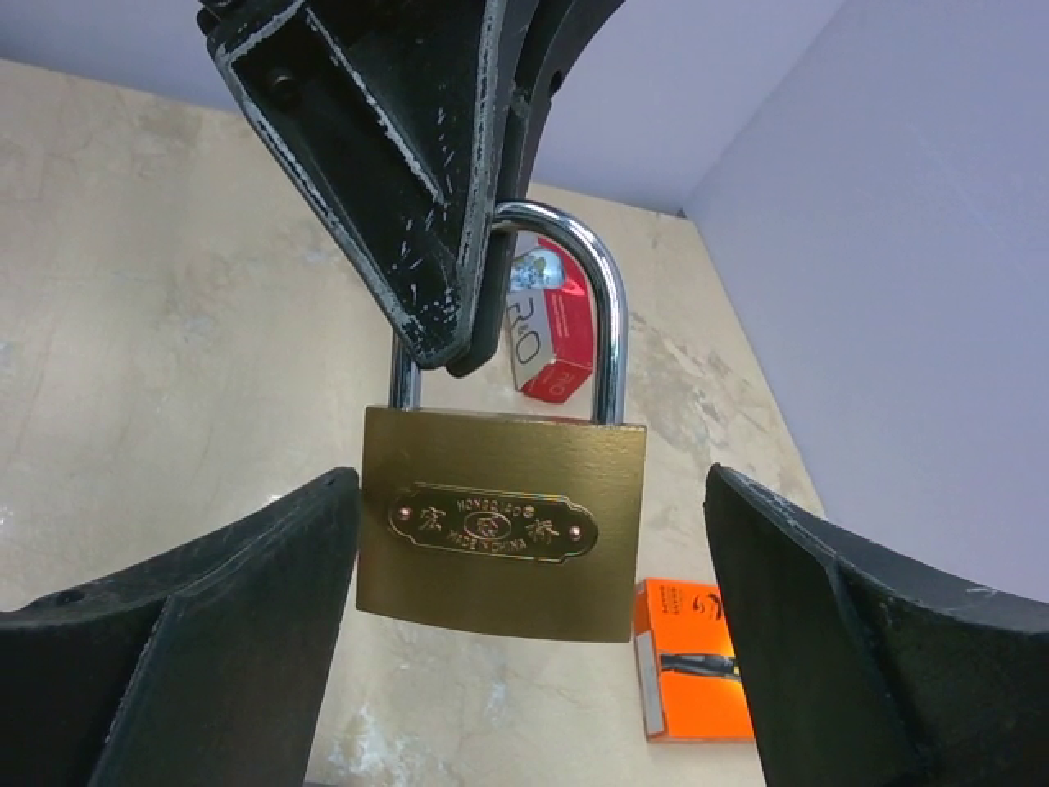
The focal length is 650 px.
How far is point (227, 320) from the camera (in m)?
0.434
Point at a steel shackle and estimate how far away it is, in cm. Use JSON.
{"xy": [515, 217], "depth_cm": 14.9}
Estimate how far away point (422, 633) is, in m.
0.379
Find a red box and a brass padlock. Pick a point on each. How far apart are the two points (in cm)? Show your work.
Red box: at (548, 320), depth ≈ 50.5 cm
Brass padlock: at (500, 523), depth ≈ 14.3 cm
Offset in the image plane ≈ 9.3 cm
Depth offset = 50.5 - 14.3 = 36.2 cm
Distance = sqrt(offset in the image plane^2 + depth offset^2) = sqrt(9.3^2 + 36.2^2) = 37.4 cm
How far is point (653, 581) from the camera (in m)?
0.440
